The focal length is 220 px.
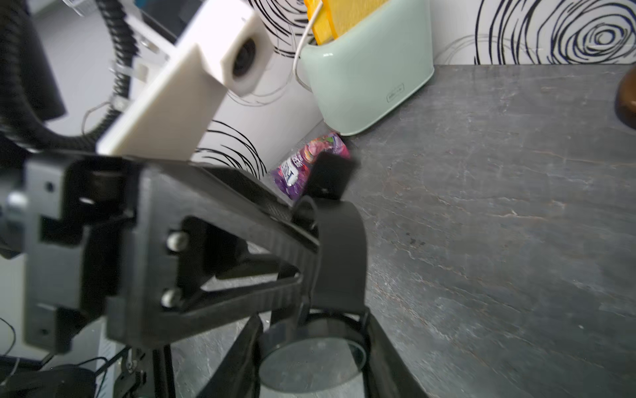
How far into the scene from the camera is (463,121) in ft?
1.165

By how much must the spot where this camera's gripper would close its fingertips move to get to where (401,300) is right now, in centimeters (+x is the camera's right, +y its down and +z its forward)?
(9.9, 5.5, 15.0)

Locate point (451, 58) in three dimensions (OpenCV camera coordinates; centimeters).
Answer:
(30.2, -27.9, 47.7)

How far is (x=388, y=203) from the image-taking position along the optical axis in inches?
12.85

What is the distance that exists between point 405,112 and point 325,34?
0.197 m

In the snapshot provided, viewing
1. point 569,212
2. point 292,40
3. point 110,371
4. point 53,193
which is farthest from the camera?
point 292,40

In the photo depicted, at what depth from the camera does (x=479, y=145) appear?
12.52 inches

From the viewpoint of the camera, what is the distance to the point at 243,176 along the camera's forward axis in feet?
0.430

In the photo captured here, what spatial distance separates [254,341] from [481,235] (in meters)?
0.270

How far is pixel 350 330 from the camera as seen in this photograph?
2.89 inches

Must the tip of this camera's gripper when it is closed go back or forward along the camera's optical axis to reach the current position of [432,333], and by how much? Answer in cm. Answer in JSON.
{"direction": "forward", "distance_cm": 12.1}

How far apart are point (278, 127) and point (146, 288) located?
53.0 centimetres

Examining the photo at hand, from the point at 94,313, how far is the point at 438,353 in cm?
25.2

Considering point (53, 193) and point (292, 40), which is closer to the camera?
point (53, 193)

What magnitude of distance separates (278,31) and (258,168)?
294 millimetres

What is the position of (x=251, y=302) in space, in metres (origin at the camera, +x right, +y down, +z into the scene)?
(-0.023, 0.039, 0.088)

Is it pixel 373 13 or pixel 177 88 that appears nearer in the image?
pixel 177 88

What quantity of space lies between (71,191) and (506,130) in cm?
43.5

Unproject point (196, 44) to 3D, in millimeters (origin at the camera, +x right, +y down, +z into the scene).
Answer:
(-48, -59, 93)

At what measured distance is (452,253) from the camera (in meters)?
0.251

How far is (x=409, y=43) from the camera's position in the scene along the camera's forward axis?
37.5cm

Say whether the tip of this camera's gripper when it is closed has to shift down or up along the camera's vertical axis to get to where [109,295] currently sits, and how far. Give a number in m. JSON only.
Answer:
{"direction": "up", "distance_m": 0.017}

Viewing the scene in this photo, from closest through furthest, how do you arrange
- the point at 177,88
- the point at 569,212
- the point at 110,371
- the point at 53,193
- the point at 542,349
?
the point at 53,193
the point at 177,88
the point at 542,349
the point at 569,212
the point at 110,371

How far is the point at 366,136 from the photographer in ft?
1.439

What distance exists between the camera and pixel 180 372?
1.027ft

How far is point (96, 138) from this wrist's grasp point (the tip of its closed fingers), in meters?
0.127
